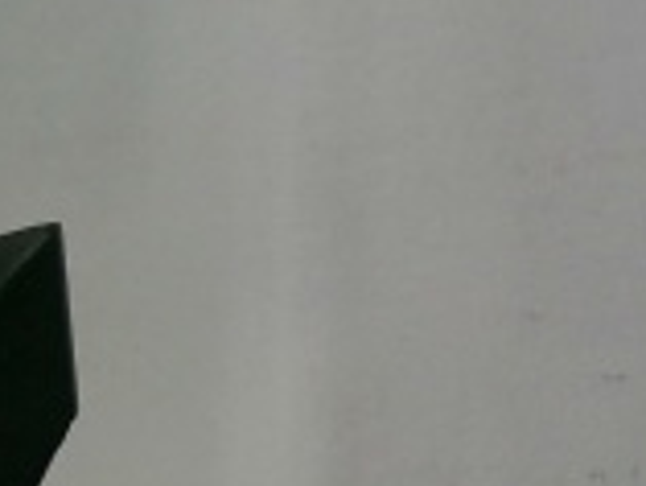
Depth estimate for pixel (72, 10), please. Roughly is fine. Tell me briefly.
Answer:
From where the picture was taken, pixel (72, 10) is about 24 cm away.
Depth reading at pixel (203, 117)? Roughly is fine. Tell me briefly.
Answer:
The range from the camera to pixel (203, 117) is 24 cm.
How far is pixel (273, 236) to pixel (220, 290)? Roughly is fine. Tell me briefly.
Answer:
Between pixel (273, 236) and pixel (220, 290), the distance is 2 cm.
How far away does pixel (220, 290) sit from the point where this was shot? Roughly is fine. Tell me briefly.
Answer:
The camera is separated from pixel (220, 290) by 24 cm.
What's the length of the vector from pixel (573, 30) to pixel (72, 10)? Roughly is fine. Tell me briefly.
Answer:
As the crow flies, pixel (573, 30) to pixel (72, 10) is 14 cm.
